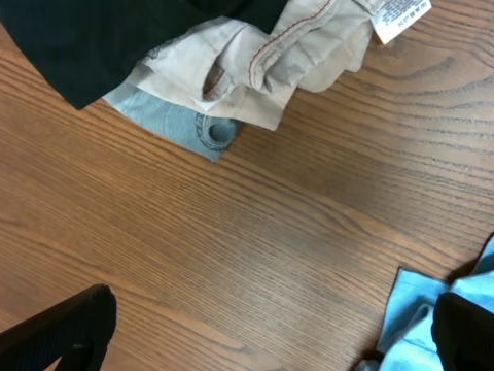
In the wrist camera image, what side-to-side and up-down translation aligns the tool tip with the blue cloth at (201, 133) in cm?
4.9 centimetres to the left, 0.6 centimetres up
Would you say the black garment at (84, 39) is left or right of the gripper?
left
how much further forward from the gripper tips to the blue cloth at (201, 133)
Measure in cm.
14.2 centimetres
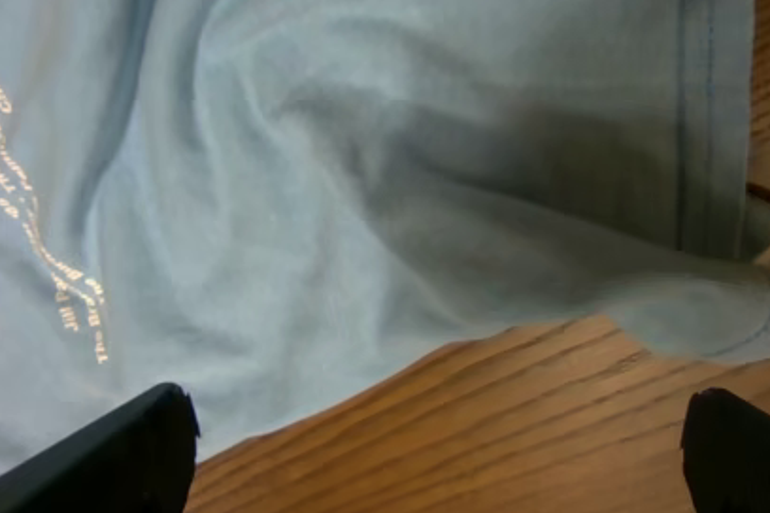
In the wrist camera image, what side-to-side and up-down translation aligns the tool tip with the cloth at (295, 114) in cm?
4.2 centimetres to the left, 1.9 centimetres up
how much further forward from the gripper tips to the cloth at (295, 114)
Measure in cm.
9.8 centimetres
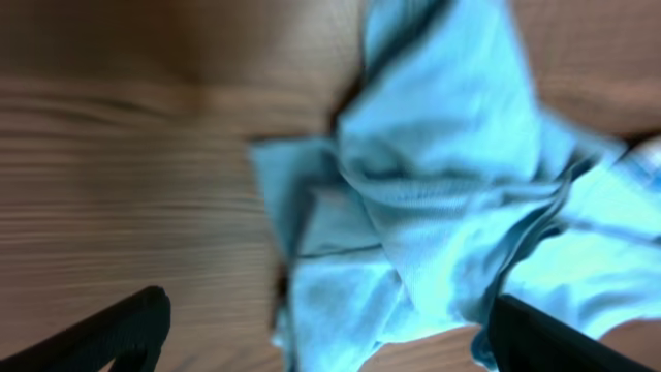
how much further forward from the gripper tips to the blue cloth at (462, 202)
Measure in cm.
6.7 centimetres
